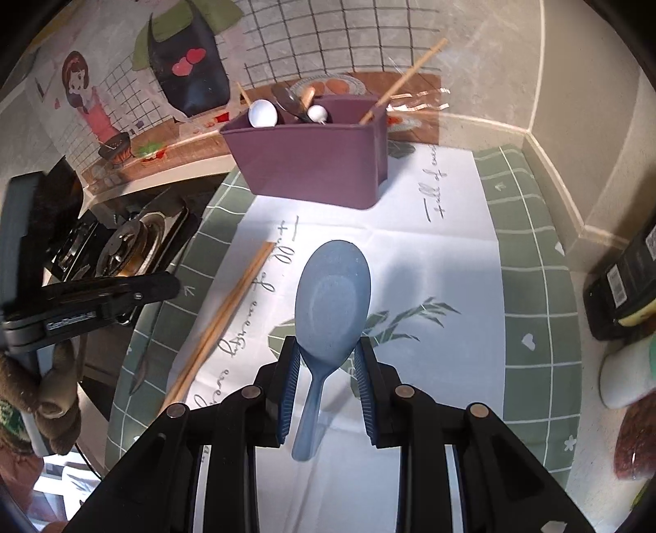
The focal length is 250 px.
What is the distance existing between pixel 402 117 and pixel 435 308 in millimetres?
274

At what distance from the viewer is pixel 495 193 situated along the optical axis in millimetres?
246

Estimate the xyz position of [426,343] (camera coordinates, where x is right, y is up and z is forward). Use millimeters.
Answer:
(80, -52, 187)

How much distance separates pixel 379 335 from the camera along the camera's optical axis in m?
0.200

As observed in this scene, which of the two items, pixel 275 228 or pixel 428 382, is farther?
pixel 275 228

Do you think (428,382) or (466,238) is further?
(466,238)

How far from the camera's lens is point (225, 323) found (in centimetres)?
23.0

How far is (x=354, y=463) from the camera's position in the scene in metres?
0.147

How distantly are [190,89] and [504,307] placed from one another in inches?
21.99

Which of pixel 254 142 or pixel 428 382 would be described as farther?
pixel 254 142

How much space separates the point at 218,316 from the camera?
0.765 ft

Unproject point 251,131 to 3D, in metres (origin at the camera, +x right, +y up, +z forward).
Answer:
(-0.080, 0.156, 0.228)

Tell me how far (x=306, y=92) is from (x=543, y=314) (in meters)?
0.341

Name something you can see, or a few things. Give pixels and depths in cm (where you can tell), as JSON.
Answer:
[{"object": "chopsticks", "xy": [230, 316], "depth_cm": 23.3}, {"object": "blue rice paddle", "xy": [332, 295]}, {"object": "holder", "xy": [312, 164], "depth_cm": 24.3}]

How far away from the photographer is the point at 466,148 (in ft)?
0.985

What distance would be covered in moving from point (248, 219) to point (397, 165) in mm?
208

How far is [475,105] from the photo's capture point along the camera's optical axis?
0.807 feet

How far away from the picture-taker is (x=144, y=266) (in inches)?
11.75
